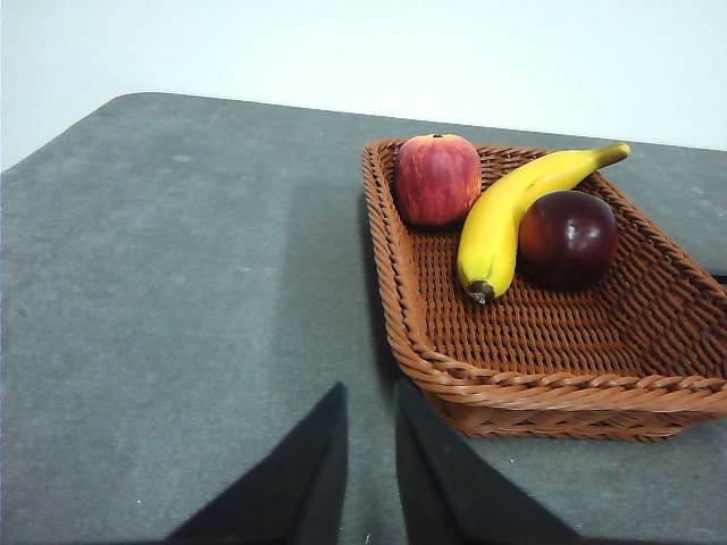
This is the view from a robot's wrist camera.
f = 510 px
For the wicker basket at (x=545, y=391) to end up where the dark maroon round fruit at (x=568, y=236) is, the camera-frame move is 6 cm right, 7 cm up and 13 cm forward.
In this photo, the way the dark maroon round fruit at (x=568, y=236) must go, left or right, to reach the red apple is left.
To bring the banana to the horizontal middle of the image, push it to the left.
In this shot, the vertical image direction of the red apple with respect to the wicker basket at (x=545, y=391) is up.
